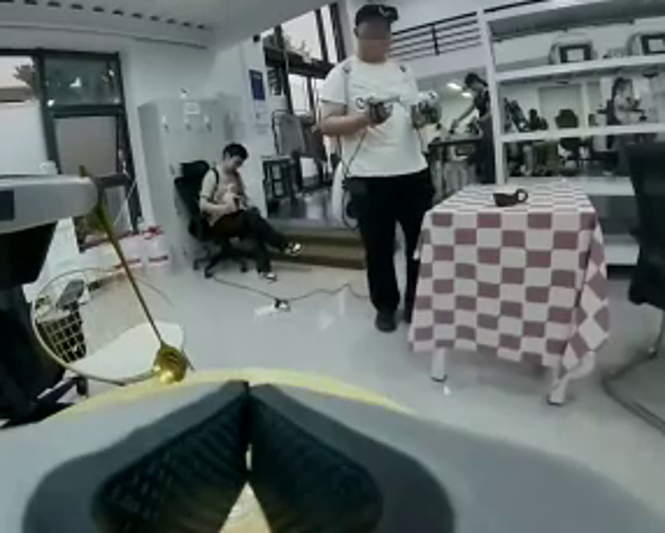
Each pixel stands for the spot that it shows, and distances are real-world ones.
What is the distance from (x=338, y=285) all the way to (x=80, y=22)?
3711 mm

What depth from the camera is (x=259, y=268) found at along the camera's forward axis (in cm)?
319.9

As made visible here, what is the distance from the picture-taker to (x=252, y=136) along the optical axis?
16.001 feet

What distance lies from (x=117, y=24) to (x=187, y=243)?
265.5 centimetres

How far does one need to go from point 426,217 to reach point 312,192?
17.937 ft

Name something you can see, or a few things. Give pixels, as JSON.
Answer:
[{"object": "spoon", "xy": [168, 364]}]

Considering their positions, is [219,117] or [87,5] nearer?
[87,5]

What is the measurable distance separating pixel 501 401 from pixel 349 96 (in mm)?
1579

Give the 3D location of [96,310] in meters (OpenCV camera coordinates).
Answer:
(-1.946, 0.438, 2.536)

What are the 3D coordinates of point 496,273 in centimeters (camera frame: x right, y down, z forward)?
(62.9, 3.7, 136.2)

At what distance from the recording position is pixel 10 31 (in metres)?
1.958

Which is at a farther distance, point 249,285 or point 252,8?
point 252,8

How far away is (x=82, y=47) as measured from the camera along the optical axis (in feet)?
9.116

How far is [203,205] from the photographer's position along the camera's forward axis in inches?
123.84

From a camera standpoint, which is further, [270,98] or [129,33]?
[270,98]

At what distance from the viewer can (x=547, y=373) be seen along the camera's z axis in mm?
1599

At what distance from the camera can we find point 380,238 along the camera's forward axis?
6.508 feet

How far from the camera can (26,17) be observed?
1.974 meters
